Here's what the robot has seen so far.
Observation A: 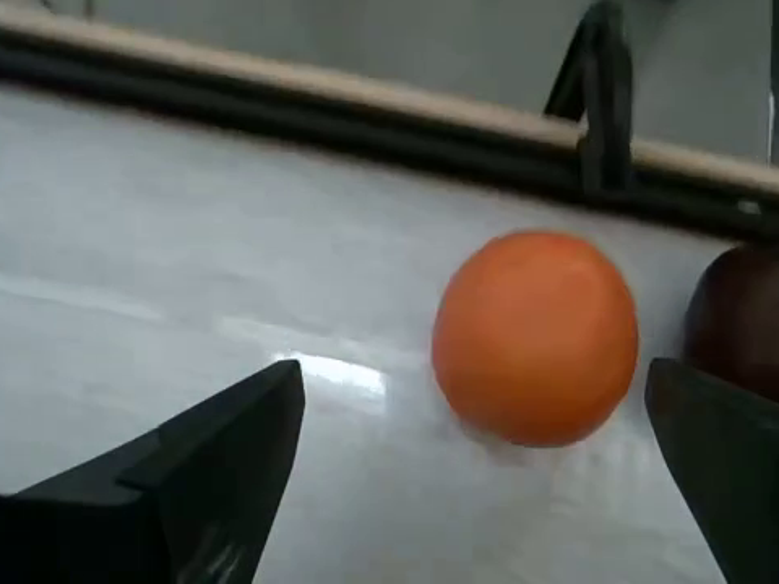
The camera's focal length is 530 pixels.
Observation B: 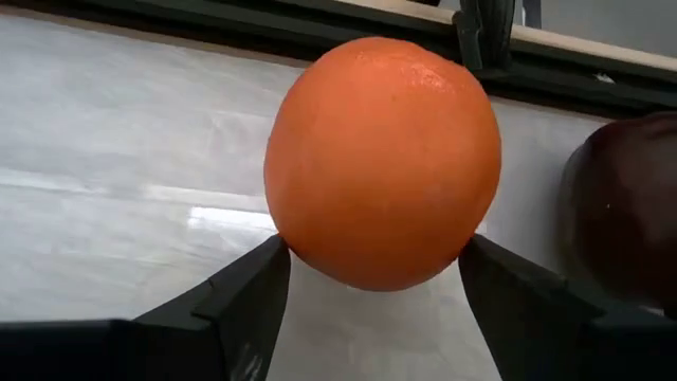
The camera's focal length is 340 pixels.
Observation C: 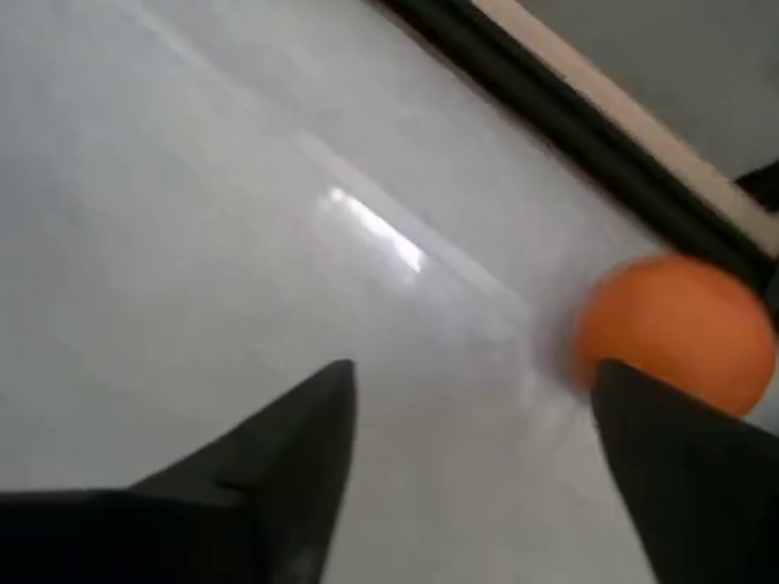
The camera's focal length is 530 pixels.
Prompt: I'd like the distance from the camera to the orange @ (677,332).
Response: 8.2in

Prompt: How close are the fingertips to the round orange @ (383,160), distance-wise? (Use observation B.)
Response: 1.6in

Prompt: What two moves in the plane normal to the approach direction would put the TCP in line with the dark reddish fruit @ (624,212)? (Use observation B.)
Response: 3.6in to the right, then 0.2in up

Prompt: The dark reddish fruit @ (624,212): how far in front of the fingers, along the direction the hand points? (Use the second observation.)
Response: 0.6in

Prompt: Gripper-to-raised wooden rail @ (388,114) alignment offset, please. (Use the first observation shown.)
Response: 1.1in to the left, then 1.9in up

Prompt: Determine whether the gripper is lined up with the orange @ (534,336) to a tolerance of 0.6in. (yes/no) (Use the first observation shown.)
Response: no

